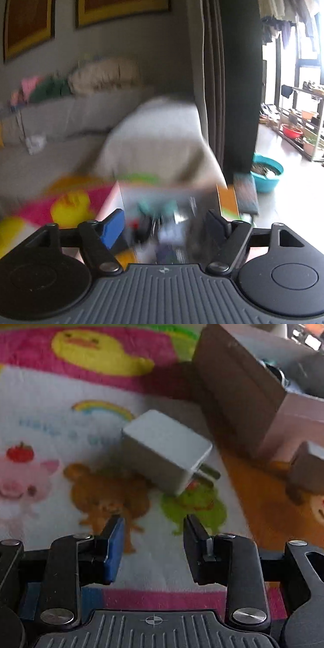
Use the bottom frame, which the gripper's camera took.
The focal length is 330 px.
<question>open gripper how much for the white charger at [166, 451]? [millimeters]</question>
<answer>57</answer>
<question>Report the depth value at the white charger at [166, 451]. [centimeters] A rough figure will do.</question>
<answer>21</answer>
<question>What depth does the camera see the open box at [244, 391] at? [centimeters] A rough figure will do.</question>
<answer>29</answer>
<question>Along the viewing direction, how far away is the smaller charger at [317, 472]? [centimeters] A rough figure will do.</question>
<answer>25</answer>
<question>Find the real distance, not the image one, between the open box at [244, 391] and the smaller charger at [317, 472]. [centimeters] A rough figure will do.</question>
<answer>10</answer>
